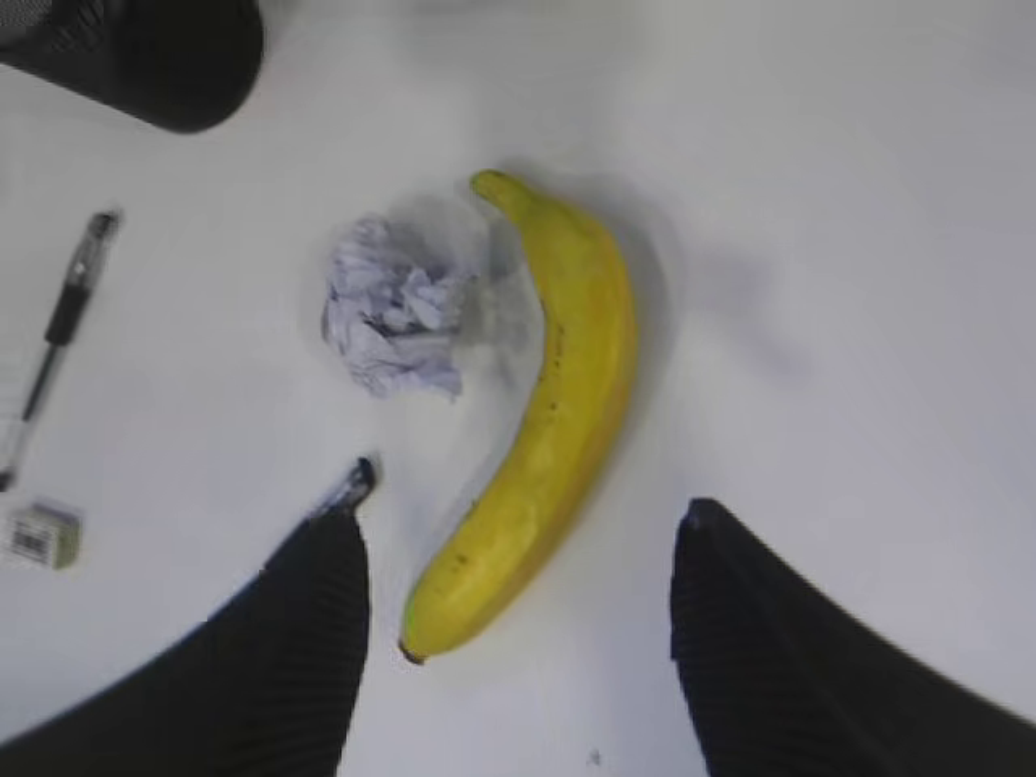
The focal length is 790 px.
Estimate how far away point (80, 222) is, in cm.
39.6
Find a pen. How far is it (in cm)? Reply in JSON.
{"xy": [88, 259], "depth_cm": 38.9}
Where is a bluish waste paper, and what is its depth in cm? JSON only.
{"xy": [397, 295], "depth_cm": 30.5}
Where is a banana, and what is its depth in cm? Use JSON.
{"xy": [512, 530], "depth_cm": 28.9}
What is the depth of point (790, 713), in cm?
7.4
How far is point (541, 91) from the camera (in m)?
0.33
